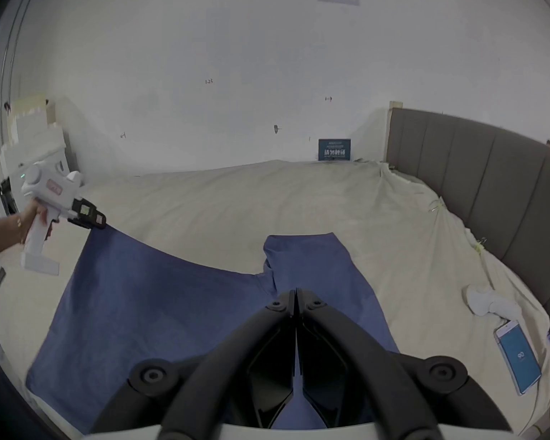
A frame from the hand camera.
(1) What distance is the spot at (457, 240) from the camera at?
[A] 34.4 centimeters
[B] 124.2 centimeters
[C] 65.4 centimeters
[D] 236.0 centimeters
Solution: A
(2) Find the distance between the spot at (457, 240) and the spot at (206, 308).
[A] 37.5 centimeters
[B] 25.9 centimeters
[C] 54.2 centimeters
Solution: C
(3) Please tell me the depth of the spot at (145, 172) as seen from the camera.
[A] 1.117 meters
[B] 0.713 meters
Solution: A
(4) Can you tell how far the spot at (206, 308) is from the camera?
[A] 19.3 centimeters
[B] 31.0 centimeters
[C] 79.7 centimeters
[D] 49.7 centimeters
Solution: B
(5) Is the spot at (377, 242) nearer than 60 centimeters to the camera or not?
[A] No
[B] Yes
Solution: B
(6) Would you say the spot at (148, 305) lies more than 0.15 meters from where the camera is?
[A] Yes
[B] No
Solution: A
